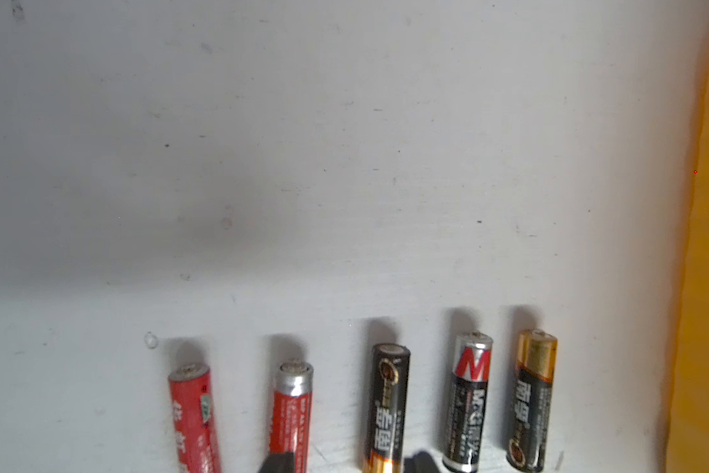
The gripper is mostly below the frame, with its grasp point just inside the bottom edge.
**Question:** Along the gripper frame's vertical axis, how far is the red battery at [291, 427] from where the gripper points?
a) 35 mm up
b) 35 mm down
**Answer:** b

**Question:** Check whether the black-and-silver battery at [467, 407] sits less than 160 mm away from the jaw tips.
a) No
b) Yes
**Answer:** b

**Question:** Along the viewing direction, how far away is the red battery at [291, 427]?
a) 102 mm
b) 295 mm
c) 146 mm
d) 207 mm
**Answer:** c

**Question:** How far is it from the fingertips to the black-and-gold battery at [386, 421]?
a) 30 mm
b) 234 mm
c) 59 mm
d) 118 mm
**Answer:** c

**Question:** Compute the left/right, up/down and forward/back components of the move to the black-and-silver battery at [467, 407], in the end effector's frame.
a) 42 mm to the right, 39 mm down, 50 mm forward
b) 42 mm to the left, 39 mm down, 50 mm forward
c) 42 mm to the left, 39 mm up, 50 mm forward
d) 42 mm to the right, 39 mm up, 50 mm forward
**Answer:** a

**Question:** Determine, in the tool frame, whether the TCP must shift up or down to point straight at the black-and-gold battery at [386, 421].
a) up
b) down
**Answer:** b

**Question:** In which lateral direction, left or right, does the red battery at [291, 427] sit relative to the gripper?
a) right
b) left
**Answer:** b

